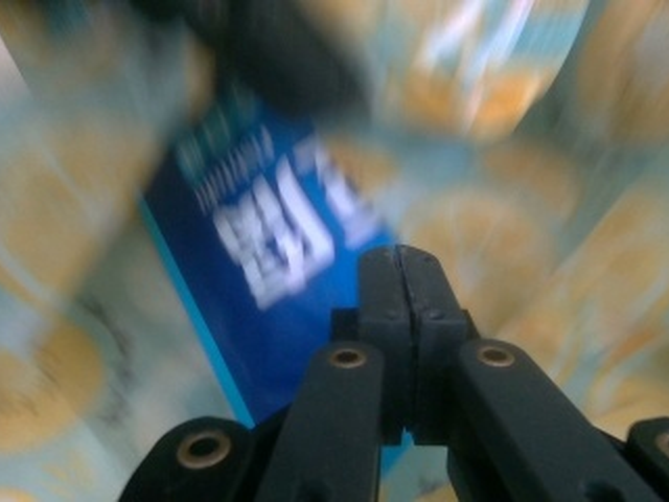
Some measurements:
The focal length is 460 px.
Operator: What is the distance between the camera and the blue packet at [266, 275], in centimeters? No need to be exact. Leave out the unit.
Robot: 17
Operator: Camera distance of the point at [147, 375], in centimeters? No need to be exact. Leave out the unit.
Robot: 18
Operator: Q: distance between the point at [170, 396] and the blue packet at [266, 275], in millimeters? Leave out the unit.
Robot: 62
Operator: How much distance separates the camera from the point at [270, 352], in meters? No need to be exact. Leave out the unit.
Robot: 0.17
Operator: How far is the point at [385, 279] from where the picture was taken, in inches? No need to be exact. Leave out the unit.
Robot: 4
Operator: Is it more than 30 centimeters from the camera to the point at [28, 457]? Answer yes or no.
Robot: No.
